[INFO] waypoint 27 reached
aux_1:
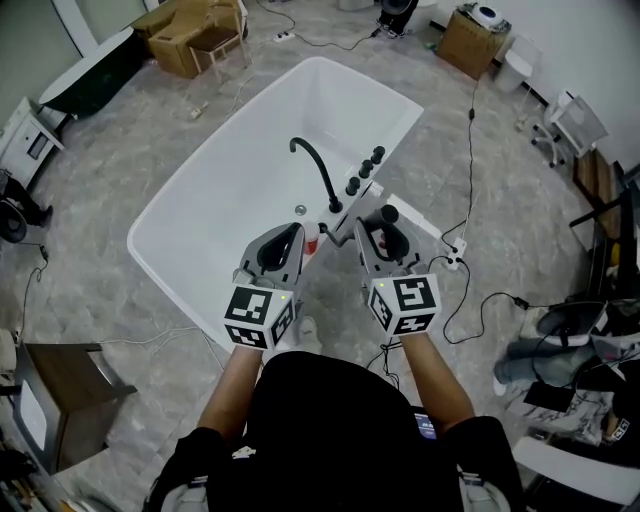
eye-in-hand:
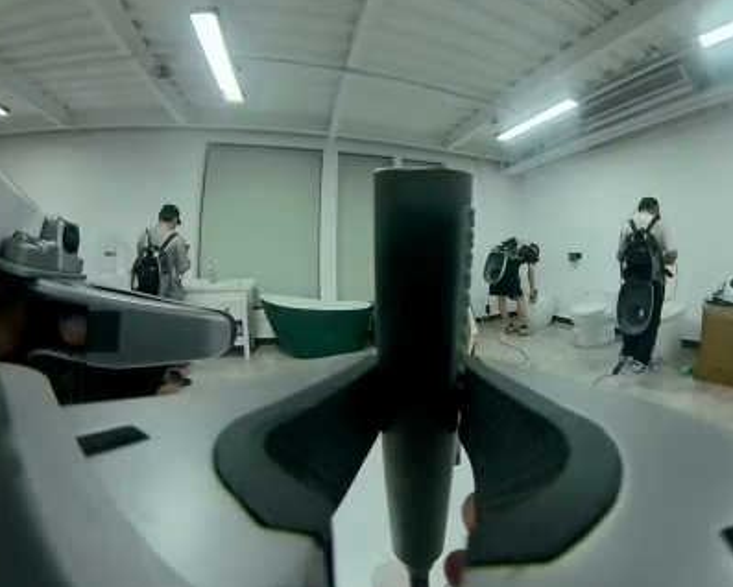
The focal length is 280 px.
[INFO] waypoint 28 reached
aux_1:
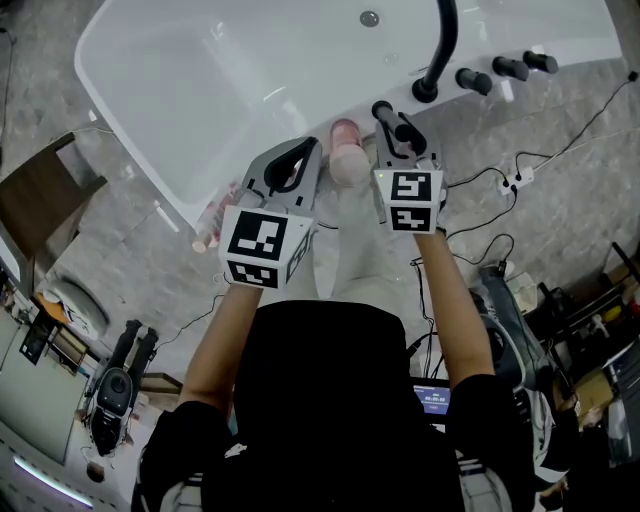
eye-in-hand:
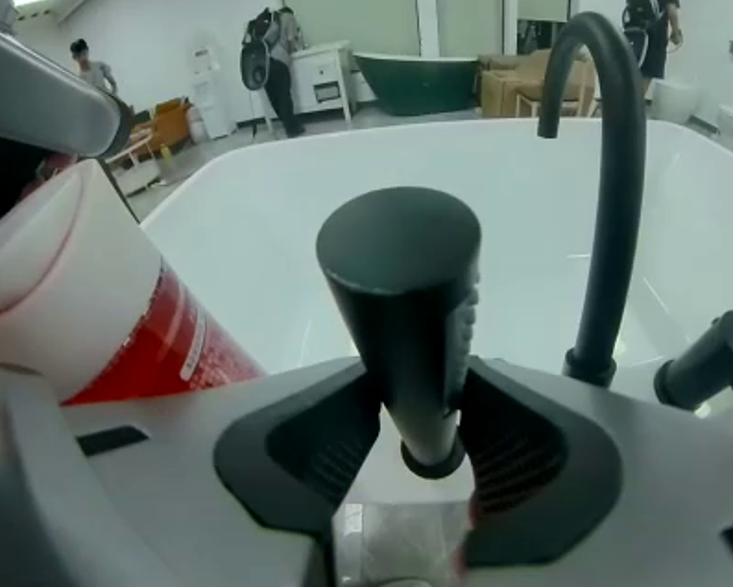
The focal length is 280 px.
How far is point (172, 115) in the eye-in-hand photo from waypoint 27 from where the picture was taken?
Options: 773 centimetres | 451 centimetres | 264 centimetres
264 centimetres

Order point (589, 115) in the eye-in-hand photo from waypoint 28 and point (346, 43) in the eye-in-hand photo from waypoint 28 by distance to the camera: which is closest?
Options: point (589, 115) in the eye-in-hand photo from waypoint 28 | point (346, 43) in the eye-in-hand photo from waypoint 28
point (589, 115) in the eye-in-hand photo from waypoint 28

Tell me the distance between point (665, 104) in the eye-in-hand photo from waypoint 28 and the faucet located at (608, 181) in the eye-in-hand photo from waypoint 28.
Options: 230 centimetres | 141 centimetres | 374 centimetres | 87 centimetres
374 centimetres

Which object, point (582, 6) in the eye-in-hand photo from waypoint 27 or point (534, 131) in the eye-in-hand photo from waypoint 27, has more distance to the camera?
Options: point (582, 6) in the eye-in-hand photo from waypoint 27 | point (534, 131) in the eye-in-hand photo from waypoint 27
point (534, 131) in the eye-in-hand photo from waypoint 27

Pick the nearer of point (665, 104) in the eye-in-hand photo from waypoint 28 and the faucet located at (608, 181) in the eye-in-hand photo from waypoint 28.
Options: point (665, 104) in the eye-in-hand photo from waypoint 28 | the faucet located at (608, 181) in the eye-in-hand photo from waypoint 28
the faucet located at (608, 181) in the eye-in-hand photo from waypoint 28

